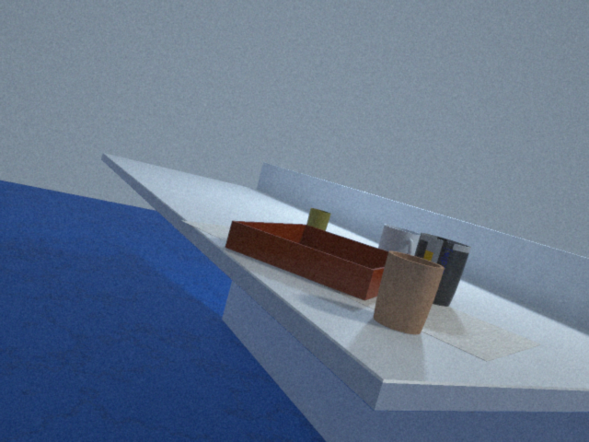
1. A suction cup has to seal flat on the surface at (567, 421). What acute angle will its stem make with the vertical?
90 degrees.
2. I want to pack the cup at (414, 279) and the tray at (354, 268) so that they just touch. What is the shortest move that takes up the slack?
2.2 inches.
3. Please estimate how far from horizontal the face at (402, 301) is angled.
87 degrees.
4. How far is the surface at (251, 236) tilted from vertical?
0 degrees.
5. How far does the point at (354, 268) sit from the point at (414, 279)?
5.5 inches.
